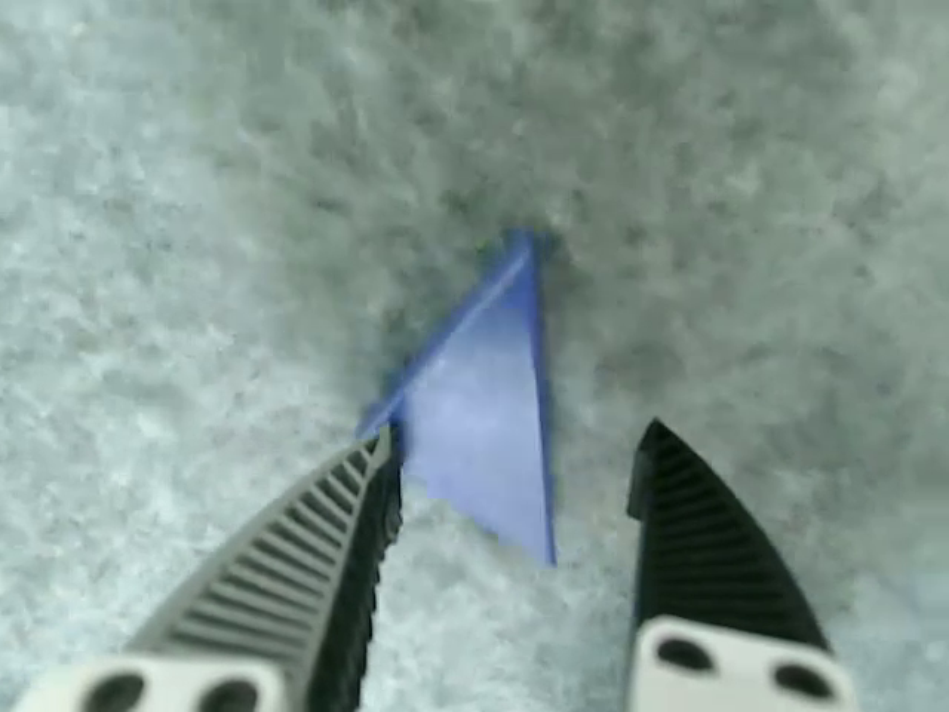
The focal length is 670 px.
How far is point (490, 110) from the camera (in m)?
0.099
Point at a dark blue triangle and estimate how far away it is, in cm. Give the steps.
Position in the image: (478, 411)
Edges: (378, 401), (549, 397)
Size in pixels = √((549 - 378)² + (401 - 397)²) = 171 px
True size ≈ 3.2 cm
Depth = focal length × true size / size in pixels = 670 × 3.2 / 171 = 12.5 cm
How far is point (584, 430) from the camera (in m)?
0.132
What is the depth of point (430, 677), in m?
0.165
